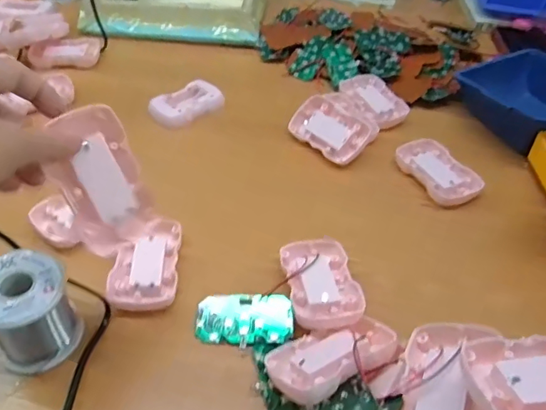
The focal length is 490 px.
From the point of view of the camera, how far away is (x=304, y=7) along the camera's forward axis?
75.6 centimetres

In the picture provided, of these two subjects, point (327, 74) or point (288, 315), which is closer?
point (288, 315)

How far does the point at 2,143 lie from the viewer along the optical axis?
0.228m

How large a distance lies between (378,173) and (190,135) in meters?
0.210

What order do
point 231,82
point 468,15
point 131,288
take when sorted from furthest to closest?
point 468,15 > point 231,82 > point 131,288

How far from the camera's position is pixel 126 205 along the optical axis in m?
0.314

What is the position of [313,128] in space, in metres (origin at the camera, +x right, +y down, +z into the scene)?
(0.044, -0.085, 0.542)

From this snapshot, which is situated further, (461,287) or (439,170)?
(439,170)

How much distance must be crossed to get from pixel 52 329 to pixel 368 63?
49.3cm

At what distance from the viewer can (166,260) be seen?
1.324 ft

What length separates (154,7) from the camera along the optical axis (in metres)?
0.691

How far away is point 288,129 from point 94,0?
1.192 feet

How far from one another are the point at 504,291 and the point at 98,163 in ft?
1.111

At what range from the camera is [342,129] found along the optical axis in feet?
1.739

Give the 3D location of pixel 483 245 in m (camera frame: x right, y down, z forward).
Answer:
(0.195, 0.037, 0.459)

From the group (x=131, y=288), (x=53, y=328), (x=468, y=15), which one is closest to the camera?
(x=53, y=328)

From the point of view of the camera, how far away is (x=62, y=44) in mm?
645

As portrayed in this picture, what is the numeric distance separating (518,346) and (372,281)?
156mm

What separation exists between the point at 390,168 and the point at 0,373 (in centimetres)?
39.9

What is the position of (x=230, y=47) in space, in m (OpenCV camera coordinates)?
(-0.061, -0.224, 0.694)

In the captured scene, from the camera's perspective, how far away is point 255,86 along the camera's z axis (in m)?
0.623

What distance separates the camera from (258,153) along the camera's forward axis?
0.537 meters
